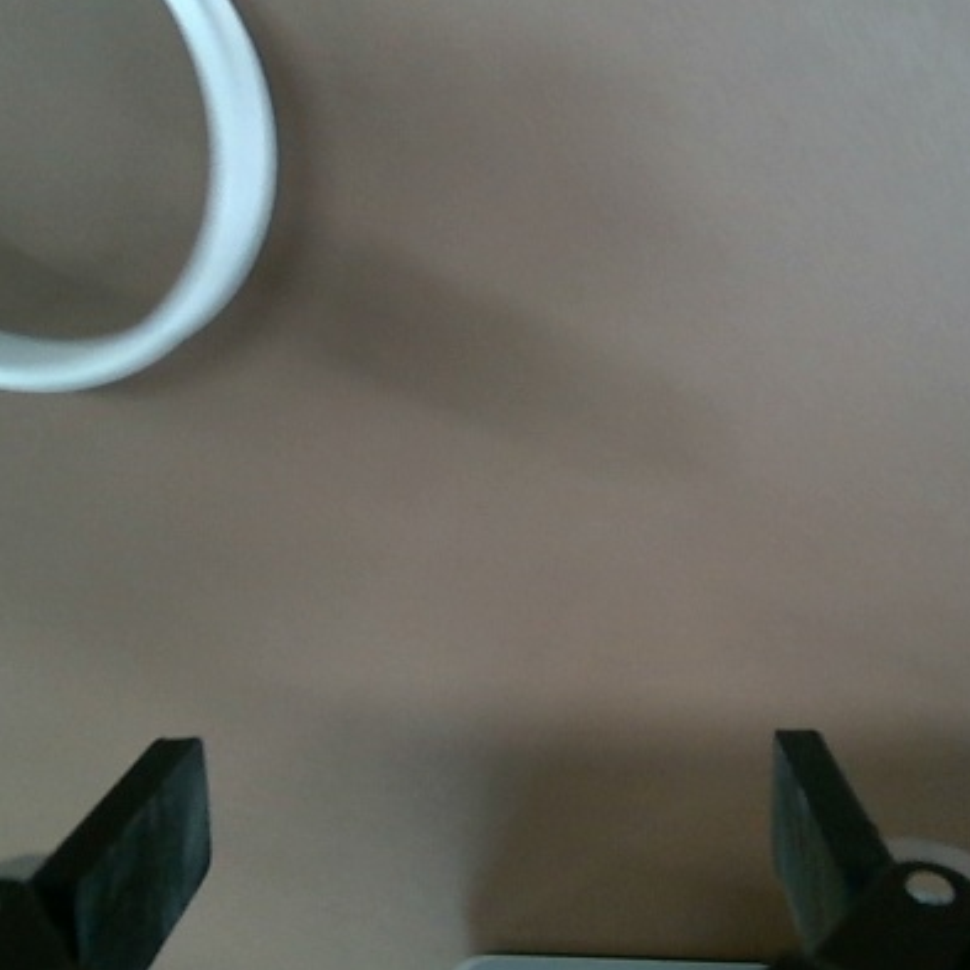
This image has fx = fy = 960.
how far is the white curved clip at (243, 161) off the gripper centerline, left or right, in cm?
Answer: 8.3 cm to the left.
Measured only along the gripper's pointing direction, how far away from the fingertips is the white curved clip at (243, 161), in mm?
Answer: 131 mm forward.
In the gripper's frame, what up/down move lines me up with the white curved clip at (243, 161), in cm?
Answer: 12.0 cm up.
